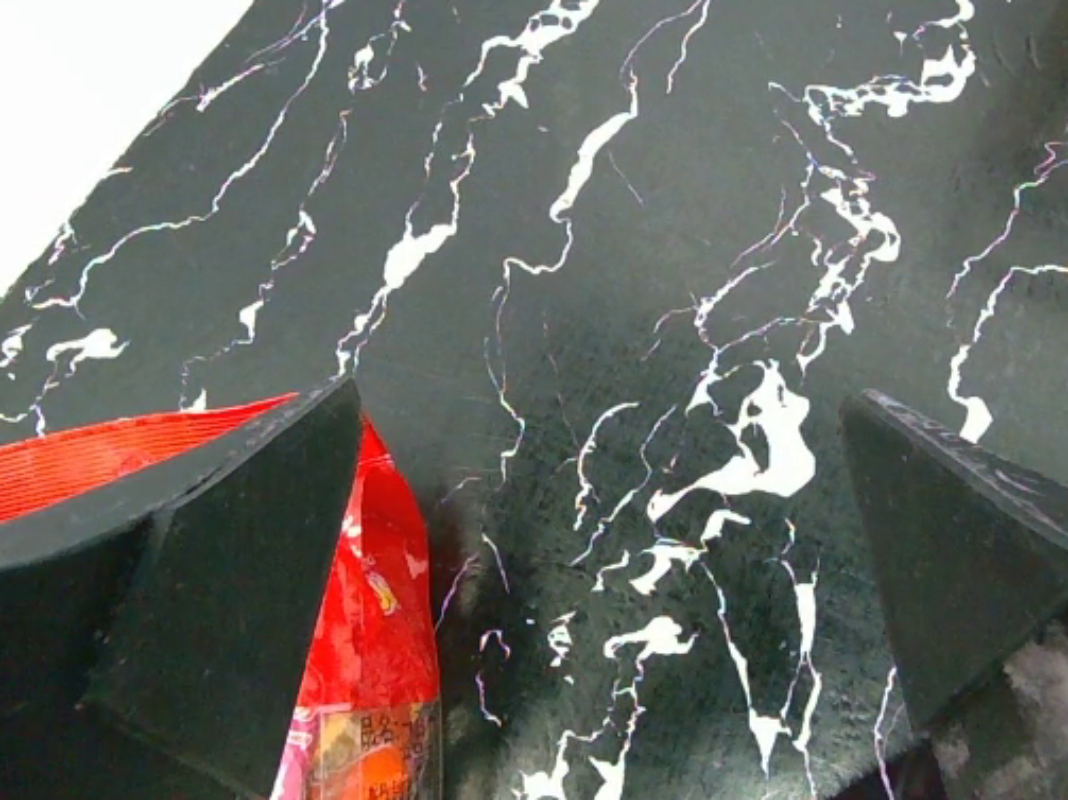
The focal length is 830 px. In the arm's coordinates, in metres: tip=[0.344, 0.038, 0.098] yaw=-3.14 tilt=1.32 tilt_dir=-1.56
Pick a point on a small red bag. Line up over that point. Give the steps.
Small red bag: pixel (368, 633)
Spot straight below the gripper: (609, 514)
Gap right in the picture ≈ -0.048 m
Gap up in the picture ≈ -0.036 m
Picture right, in the arm's axes = (cos(yaw), sin(yaw)) = (cos(-3.14), sin(-3.14)) = (-1.000, -0.002)
Picture up, in the arm's axes = (-sin(yaw), cos(yaw)) = (0.002, -1.000)
Move = gap right × picture right + gap up × picture up = -0.048 × (-1.000, -0.002) + (-0.036) × (0.002, -1.000) = (0.048, 0.036) m
Target = tip + move = (0.344, 0.038) + (0.048, 0.036) = (0.392, 0.074) m
Length of the move = √(0.048² + 0.036²) = 0.060 m
Lined up before the move (within 0.02 m)? 0.060 ≥ 0.02, so no
